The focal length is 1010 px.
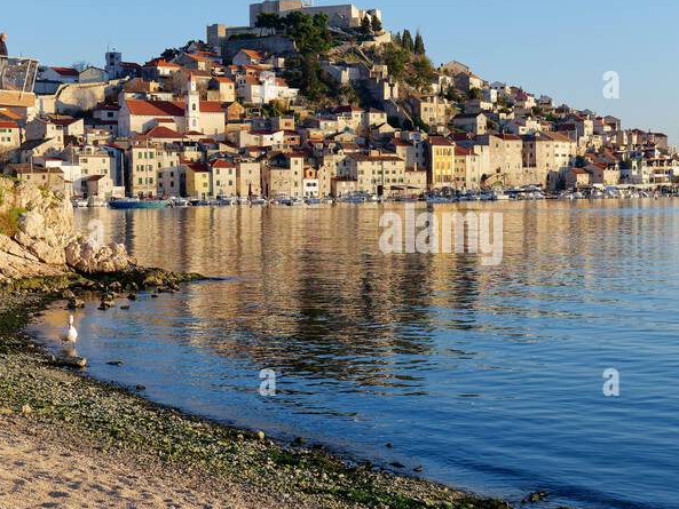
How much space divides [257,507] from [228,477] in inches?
64.0

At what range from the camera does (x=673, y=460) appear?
14.6 meters

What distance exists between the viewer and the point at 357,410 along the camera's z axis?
61.6 ft

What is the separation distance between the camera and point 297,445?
15.9 metres

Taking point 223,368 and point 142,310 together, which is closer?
point 223,368

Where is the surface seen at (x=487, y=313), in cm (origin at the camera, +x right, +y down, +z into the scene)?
(476, 192, 3217)

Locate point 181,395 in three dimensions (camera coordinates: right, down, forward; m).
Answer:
(-3.10, 2.80, 20.38)

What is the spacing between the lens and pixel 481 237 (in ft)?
244

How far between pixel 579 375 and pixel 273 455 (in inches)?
356

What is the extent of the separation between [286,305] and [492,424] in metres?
18.0

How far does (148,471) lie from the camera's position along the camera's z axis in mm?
13234

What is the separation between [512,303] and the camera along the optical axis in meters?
34.8

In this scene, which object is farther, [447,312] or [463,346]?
[447,312]

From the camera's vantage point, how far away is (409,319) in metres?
31.0

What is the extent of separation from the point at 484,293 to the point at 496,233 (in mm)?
41518

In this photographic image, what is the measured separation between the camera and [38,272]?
39.2 m

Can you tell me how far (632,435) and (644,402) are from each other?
2.65 metres

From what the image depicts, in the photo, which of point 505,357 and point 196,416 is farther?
point 505,357

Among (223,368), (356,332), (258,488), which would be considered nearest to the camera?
(258,488)

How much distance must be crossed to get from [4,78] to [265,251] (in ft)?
92.8

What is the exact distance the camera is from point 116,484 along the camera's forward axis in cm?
1215

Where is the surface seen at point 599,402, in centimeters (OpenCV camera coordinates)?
(494, 281, 1876)

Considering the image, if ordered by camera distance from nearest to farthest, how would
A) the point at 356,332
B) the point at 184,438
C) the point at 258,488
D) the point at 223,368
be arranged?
the point at 258,488, the point at 184,438, the point at 223,368, the point at 356,332
